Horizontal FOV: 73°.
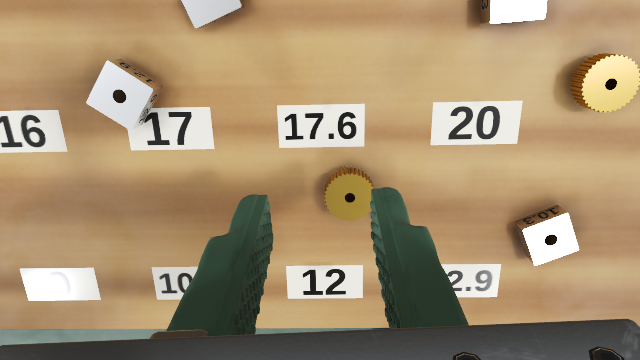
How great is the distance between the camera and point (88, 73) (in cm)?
21.6

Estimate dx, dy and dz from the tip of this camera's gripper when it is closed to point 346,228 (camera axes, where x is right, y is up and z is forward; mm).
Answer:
(14, -14, 78)

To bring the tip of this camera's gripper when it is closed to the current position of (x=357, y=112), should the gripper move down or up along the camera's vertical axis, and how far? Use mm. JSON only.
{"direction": "up", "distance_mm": 47}

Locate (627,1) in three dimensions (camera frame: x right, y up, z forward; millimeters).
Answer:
(141, 82, 200)

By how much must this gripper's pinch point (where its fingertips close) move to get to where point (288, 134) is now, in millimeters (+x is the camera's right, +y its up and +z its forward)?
(-17, 36, 60)

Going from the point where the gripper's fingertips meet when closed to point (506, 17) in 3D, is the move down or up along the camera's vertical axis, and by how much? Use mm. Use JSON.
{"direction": "up", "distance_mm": 84}

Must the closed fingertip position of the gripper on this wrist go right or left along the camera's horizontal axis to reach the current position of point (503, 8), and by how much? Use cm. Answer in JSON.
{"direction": "right", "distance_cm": 8.0}

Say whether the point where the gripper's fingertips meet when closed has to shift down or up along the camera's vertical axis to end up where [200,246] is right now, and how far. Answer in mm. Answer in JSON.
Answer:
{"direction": "down", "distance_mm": 25}

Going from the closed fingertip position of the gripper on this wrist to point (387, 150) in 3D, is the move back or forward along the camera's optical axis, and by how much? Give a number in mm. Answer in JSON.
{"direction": "forward", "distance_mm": 62}

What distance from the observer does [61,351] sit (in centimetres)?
7.5

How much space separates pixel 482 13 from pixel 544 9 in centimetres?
2.5

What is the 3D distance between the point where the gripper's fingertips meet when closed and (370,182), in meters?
0.061

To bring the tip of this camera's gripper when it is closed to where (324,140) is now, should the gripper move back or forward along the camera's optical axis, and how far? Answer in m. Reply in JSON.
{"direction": "forward", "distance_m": 0.061}

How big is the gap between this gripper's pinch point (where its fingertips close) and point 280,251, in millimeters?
91

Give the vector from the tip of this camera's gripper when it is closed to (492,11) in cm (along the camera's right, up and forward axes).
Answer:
(7.5, 8.7, 2.7)

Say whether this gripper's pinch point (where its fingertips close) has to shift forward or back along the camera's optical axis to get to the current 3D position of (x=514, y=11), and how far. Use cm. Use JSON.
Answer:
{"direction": "forward", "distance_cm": 2.7}

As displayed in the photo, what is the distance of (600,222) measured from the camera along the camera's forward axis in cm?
23.7

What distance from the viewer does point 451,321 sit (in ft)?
0.304
